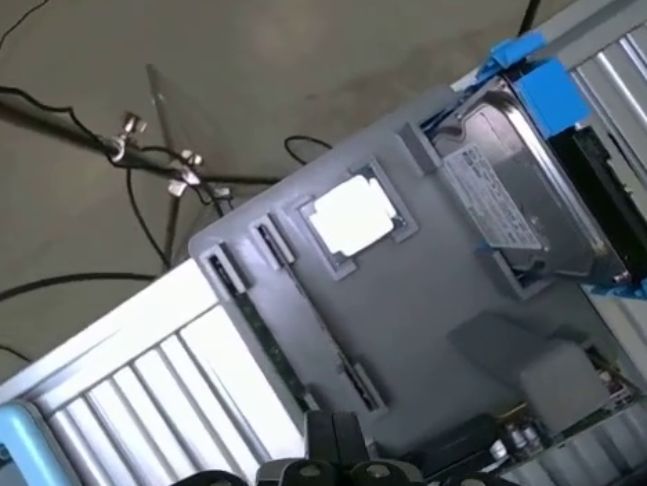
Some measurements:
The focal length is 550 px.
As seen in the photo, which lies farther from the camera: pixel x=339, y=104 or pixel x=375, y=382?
Pixel x=339, y=104

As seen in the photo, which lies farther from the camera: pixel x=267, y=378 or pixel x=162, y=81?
Pixel x=162, y=81

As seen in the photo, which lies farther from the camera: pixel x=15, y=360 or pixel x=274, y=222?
Pixel x=15, y=360

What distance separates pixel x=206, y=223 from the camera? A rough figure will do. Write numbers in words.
One hundred fifteen centimetres

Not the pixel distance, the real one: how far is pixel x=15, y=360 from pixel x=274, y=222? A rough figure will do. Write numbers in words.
One hundred eleven centimetres

